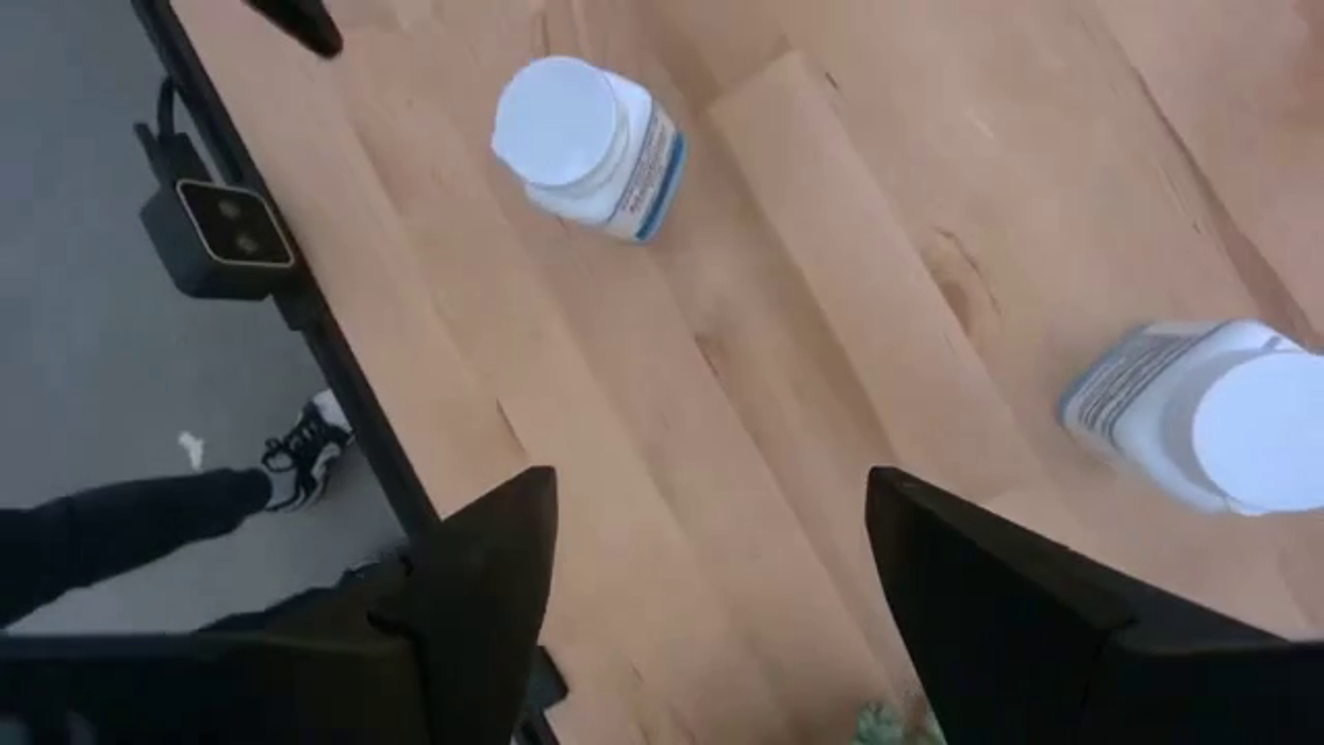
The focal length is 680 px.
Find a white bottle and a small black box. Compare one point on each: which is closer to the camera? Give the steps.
White bottle: at (586, 137), depth ~ 20.2 cm
Small black box: at (209, 220), depth ~ 29.0 cm
Compare the depths: 20.2 < 29.0
Answer: white bottle
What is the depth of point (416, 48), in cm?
30.9
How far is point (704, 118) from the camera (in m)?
0.276
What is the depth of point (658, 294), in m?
0.286
